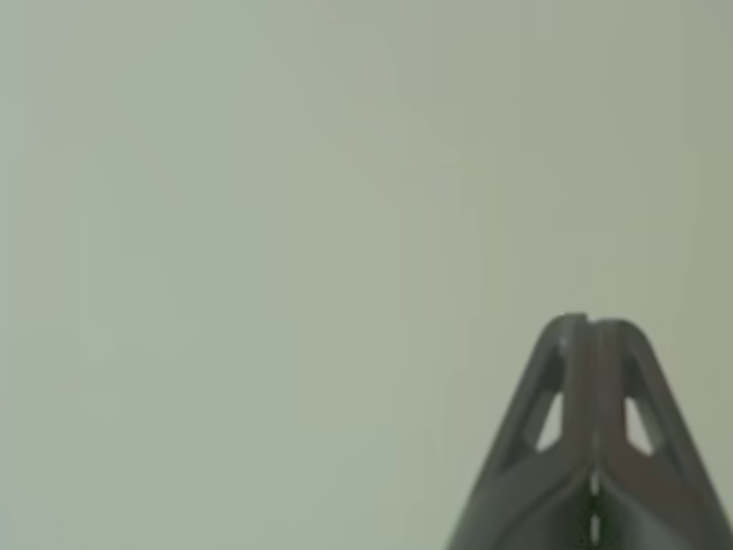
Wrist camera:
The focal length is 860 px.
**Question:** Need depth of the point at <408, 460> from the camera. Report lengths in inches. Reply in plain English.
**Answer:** The camera sees the point at <408, 460> at a depth of 34.9 inches.

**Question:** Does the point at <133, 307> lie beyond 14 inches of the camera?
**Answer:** Yes.

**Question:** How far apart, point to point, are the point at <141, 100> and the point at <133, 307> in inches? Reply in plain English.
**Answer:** The point at <133, 307> lies at a distance from the point at <141, 100> of about 7.7 inches.

